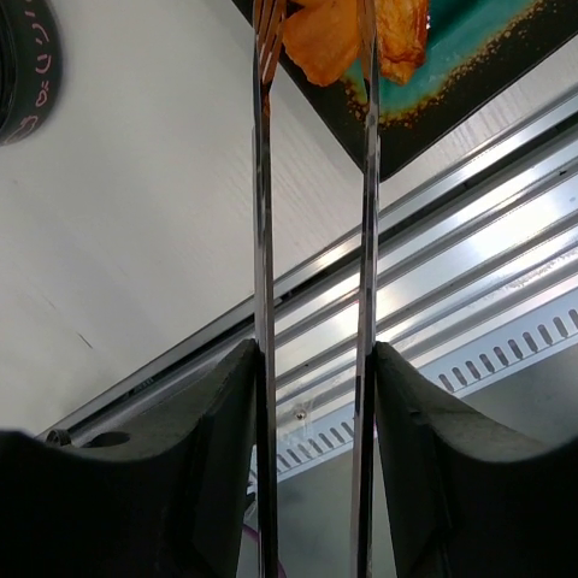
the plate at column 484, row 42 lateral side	right
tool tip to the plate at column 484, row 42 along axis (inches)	6.6
